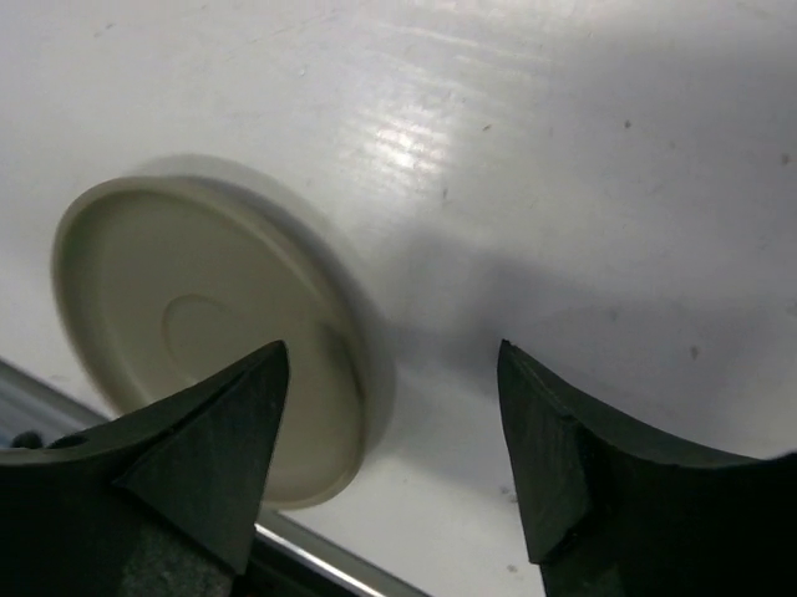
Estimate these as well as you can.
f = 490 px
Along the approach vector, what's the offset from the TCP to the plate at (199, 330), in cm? 3.0
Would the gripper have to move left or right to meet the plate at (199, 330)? left
